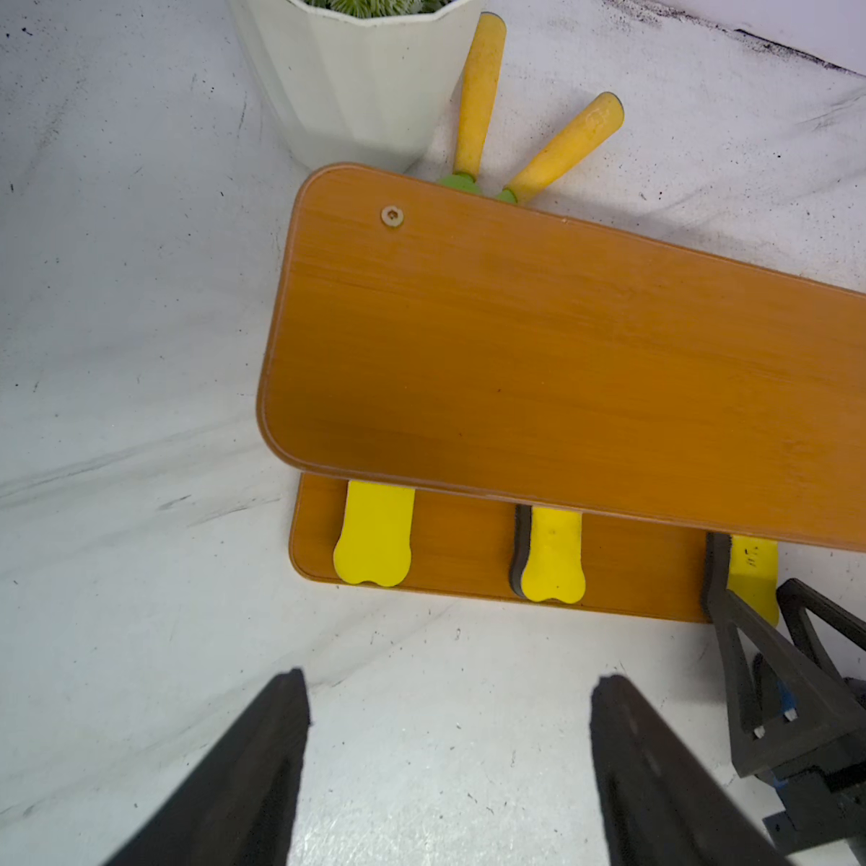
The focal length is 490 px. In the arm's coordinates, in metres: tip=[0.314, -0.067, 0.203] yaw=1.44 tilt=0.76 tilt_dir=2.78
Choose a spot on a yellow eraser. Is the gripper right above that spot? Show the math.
Yellow eraser: pixel (374, 543)
Spot straight below the gripper: (385, 617)
Offset right in the picture ≈ -0.009 m
Offset up in the picture ≈ 0.036 m
Picture right, in the arm's axes = (cos(yaw), sin(yaw)) = (cos(1.44), sin(1.44)) = (0.130, 0.991)
Picture up, in the arm's axes = (-sin(yaw), cos(yaw)) = (-0.991, 0.130)
Move = offset right · picture right + offset up · picture up = -0.009 · (0.130, 0.991) + 0.036 · (-0.991, 0.130) = (-0.037, -0.004) m
New position = tip + move = (0.314, -0.067) + (-0.037, -0.004) = (0.277, -0.071) m
Length of the move = √((-0.037)² + (-0.004)²) = 0.037 m
Lined up (within 0.02 m)? 0.037 ≥ 0.02, so no
